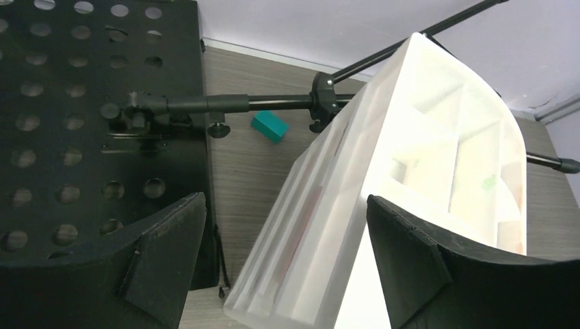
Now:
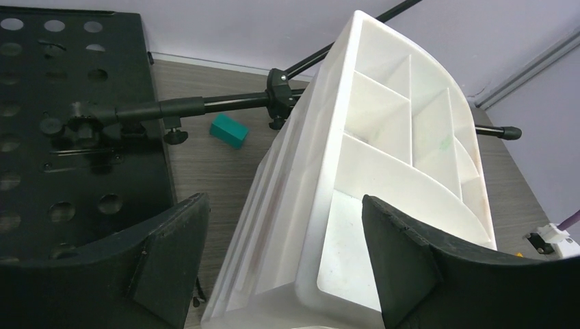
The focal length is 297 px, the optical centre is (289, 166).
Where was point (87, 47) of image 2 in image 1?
[147, 32]
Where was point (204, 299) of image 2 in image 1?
[228, 286]
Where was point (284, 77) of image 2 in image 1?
[330, 82]
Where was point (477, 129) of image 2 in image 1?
[530, 158]
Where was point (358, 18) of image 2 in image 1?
[414, 42]
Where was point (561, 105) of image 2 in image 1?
out of view
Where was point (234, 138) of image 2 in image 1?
[274, 134]
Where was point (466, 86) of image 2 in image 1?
[528, 96]
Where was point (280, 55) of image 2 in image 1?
[333, 50]
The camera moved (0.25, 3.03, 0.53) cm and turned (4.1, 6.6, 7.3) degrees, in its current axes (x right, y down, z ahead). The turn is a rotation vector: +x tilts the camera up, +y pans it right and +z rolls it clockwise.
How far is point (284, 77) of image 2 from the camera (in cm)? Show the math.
In image 1: (330, 82)
Lens distortion: small
Corrected for the turn = (330, 82) rotated by (-4.1, -6.6, -7.3) degrees = (286, 103)
Parallax in y = 103 - 77 = 26 px
Pixels from centre = 103 - 166 = -63 px
Depth = (focal length × move down - pixels from centre × move ahead) / parallax = (297 × 3.03 - (-63) × 0.53) / 26 = (899.91 - (-33.39)) / 26 = 933.3 / 26 = 35.9 cm
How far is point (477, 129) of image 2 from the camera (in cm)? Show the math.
In image 1: (530, 158)
Lens distortion: small
Corrected for the turn = (530, 158) rotated by (-4.1, -6.6, -7.3) degrees = (476, 153)
Parallax in y = 153 - 129 = 24 px
Pixels from centre = 153 - 166 = -13 px
Depth = (focal length × move down - pixels from centre × move ahead) / parallax = (297 × 3.03 - (-13) × 0.53) / 24 = (899.91 - (-6.89)) / 24 = 906.8 / 24 = 37.8 cm
